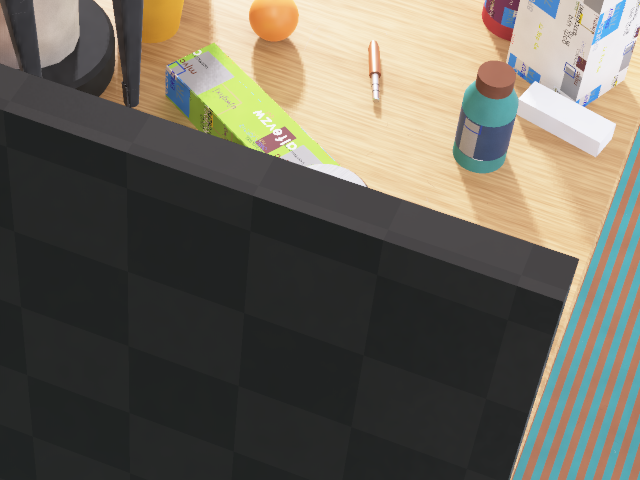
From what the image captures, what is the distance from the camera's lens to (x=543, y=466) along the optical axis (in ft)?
7.482

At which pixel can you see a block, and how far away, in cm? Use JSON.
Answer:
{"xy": [565, 119], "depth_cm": 140.1}

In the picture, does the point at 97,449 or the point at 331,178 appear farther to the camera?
the point at 97,449

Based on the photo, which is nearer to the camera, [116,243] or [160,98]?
[116,243]

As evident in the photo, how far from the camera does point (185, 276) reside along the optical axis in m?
0.621

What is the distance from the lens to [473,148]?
135.9 cm

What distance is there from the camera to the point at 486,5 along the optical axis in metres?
1.480

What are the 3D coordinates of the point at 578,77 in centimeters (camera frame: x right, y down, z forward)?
(21.3, -13.4, 139.7)

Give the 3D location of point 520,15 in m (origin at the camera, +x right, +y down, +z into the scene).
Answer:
(0.167, -0.187, 1.413)

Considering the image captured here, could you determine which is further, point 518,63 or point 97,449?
point 518,63

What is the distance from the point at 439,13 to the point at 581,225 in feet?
0.854

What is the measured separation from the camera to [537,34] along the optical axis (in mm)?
1409

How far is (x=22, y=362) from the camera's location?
0.706 meters

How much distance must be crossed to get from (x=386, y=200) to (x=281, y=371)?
98mm

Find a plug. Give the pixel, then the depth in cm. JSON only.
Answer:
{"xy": [374, 69], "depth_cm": 143.2}

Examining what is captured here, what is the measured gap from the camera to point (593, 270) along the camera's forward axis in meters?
2.508

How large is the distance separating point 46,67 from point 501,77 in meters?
0.365

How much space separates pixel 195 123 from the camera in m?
1.382

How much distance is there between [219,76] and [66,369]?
2.300 ft
